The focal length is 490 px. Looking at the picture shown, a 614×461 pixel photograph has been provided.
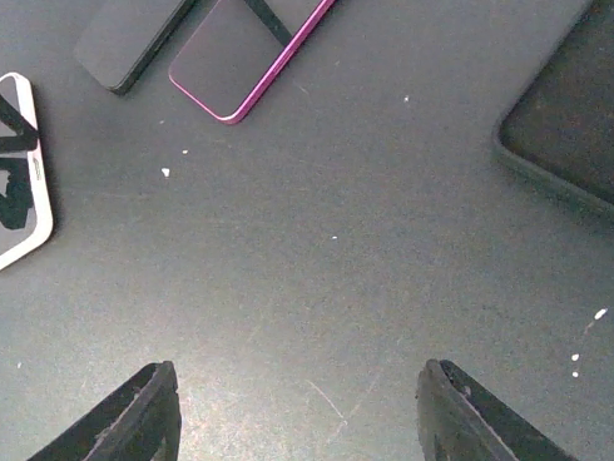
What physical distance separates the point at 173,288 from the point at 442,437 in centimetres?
22.8

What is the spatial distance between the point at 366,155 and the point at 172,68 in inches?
5.84

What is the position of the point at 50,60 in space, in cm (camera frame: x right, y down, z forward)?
(-20.4, -13.5, 37.5)

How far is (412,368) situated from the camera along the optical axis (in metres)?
0.232

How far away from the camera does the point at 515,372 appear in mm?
217

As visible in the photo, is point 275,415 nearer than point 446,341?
No

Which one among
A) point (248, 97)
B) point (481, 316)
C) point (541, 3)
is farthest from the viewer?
point (248, 97)

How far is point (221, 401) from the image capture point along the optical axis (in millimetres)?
261

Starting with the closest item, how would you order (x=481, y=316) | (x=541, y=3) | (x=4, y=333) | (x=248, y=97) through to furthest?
(x=481, y=316) < (x=541, y=3) < (x=248, y=97) < (x=4, y=333)

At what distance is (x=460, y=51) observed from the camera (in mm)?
257

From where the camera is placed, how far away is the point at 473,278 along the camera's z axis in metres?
0.231

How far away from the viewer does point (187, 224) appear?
294 mm

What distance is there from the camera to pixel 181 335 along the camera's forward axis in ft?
0.914

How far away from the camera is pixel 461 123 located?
24.9 centimetres

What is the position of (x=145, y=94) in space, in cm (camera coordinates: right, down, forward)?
(-11.1, -9.3, 33.0)

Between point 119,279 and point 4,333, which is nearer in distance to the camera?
point 119,279

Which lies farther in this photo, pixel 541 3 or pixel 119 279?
pixel 119 279

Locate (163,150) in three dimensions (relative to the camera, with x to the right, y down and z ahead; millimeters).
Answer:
(-93, -52, 313)

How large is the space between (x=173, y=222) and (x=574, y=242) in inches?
8.44

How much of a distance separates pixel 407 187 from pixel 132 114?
0.649 feet

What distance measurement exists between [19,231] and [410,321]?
27.9 centimetres

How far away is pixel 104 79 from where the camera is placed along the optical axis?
1.117ft

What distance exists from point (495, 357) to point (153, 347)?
18.4 cm
